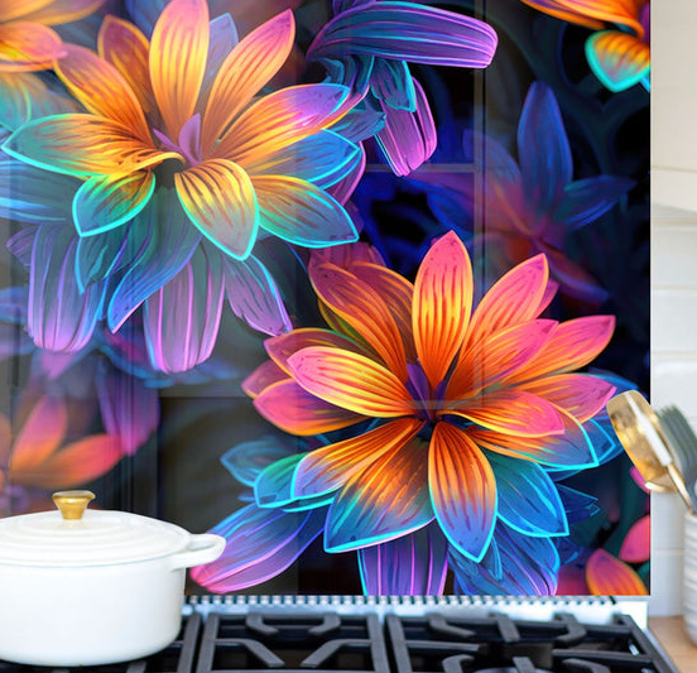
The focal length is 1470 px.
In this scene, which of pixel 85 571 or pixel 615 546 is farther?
pixel 615 546

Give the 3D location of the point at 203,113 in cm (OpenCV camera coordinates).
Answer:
(-21, -32, 211)

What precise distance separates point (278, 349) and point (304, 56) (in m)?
0.42

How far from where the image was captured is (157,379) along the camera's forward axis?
2.13 meters

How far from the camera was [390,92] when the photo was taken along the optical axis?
6.92 feet

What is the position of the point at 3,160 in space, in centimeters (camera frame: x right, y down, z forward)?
(-50, -25, 211)

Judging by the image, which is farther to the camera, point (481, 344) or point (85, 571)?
point (481, 344)

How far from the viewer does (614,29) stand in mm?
2118

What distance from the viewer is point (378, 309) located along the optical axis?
2.13 metres

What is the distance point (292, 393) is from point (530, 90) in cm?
56

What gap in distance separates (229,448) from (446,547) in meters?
0.35

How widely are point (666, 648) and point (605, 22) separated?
886mm

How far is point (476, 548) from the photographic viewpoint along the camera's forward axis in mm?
2154

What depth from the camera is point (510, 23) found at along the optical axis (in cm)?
211

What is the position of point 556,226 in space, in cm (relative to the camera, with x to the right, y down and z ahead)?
(30, -16, 214)

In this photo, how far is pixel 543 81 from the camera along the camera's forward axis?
2.12 m

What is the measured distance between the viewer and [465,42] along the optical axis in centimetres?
211

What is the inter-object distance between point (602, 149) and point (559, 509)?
0.53m

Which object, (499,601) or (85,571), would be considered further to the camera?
(499,601)

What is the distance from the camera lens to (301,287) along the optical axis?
2.13m

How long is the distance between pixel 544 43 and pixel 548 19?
0.11ft
